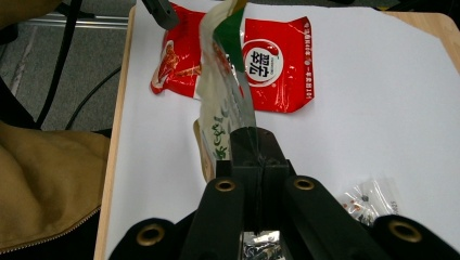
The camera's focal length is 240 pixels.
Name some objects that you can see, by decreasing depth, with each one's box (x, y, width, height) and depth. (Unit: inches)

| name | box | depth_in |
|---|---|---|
| red snack bag | [151, 4, 163, 109] | 13.5 |
| tan jacket | [0, 121, 110, 132] | 11.8 |
| clear plastic packet | [337, 179, 63, 47] | 10.6 |

